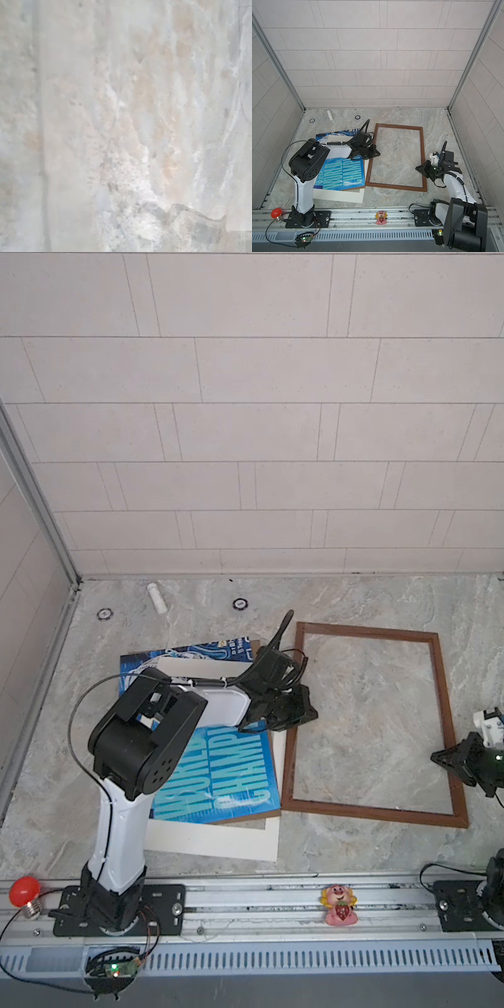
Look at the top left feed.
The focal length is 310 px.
Can you tell how far the point at (129, 149) is from the camera?
Options: 0.03 m | 0.05 m | 0.11 m | 0.21 m
Answer: 0.11 m
Tell which is farther away: the point at (46, 198) or the point at (181, 165).
Options: the point at (46, 198) | the point at (181, 165)
Answer: the point at (181, 165)
I need to know if the point at (95, 96) is closer than 0.2 m to the camera.
Options: No | Yes
Answer: Yes
does the camera sit more than 0.2 m from the point at (100, 170)
Options: No | Yes
Answer: No
please estimate depth for the point at (101, 247)
Options: 0.04 m | 0.10 m
Answer: 0.10 m
Tell me how far into the scene the point at (159, 101) sits, measured from the camera.
Options: 0.02 m | 0.05 m | 0.26 m | 0.12 m
Answer: 0.12 m
